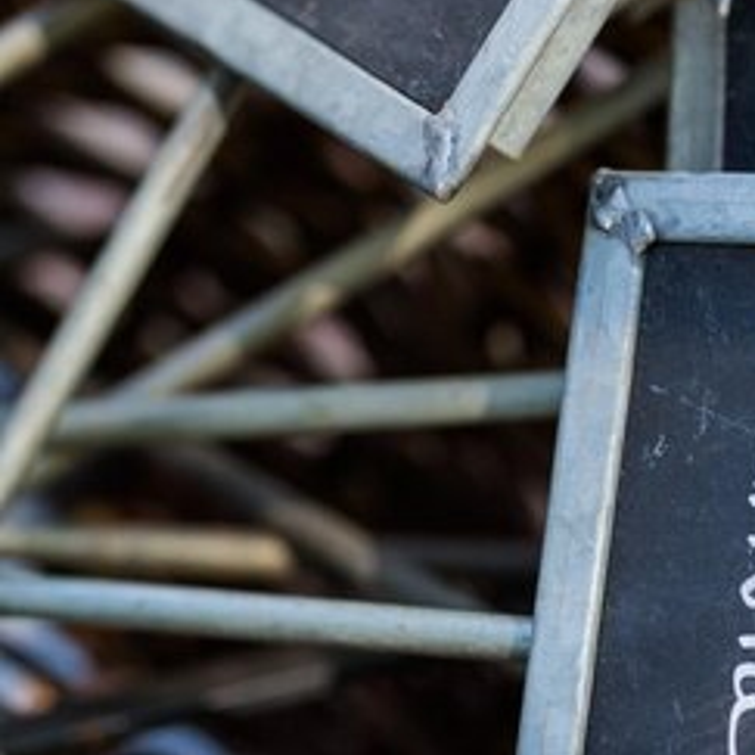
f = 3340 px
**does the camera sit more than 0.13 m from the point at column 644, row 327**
yes

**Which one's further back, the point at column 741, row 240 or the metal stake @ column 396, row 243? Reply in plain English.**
Comparing how far the point at column 741, row 240 and the metal stake @ column 396, row 243 are from the camera, the farther is the metal stake @ column 396, row 243.

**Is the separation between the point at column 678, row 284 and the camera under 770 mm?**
yes

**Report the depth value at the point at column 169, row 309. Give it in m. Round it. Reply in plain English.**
Relative to the camera, the point at column 169, row 309 sits at a depth of 0.49 m.

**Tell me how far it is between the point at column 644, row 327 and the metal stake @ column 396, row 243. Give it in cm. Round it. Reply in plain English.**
Taking depth into account, the point at column 644, row 327 and the metal stake @ column 396, row 243 are 7 cm apart.

